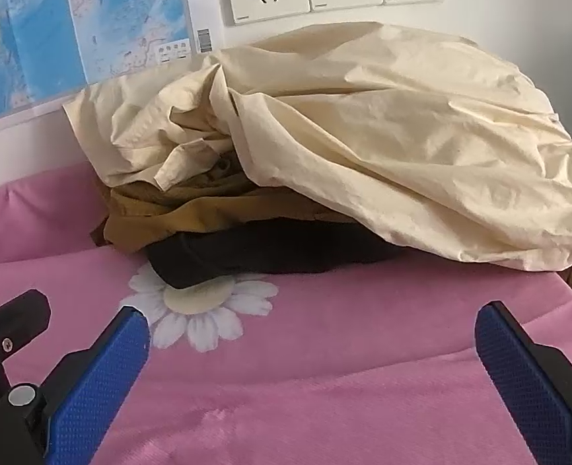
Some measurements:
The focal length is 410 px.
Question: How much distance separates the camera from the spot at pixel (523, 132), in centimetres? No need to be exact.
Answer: approximately 30cm

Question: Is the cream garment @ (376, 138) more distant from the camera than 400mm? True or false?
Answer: false

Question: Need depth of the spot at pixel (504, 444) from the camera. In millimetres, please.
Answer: approximately 194mm

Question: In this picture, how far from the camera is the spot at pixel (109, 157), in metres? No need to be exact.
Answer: approximately 0.37m

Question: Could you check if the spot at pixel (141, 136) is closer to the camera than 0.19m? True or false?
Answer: false

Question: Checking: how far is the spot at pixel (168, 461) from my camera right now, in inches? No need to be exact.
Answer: approximately 8in

